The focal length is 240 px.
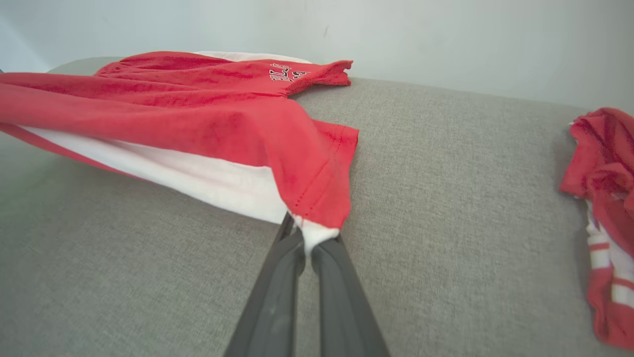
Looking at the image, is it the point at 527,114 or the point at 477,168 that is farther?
the point at 527,114

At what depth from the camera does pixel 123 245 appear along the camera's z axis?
0.576 ft

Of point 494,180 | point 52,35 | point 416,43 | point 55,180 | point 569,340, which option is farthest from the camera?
point 52,35

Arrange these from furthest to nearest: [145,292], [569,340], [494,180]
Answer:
[494,180] > [145,292] > [569,340]

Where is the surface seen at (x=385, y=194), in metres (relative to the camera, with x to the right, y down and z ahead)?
(0.050, -0.002, 0.181)

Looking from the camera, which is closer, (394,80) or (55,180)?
(55,180)

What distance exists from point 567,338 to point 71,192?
37.9 centimetres

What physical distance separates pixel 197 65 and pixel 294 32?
21.2 cm

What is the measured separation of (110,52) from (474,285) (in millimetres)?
946

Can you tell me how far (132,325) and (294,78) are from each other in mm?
275

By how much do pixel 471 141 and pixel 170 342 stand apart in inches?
10.53

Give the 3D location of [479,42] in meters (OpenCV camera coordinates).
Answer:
(0.234, -0.223, 0.343)

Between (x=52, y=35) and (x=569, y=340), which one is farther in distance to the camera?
(x=52, y=35)

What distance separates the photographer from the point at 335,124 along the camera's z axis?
22.6cm

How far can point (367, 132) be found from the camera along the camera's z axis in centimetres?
22.8

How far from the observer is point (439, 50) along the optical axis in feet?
1.21

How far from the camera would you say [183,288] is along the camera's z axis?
0.500ft

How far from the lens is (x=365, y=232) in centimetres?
16.3

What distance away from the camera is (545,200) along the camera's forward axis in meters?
0.17

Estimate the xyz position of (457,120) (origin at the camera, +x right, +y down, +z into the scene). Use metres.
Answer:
(0.136, -0.074, 0.233)

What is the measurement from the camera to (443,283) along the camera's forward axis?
140 millimetres

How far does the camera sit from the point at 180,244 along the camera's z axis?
17.1cm

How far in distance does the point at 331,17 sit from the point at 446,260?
16.42 inches
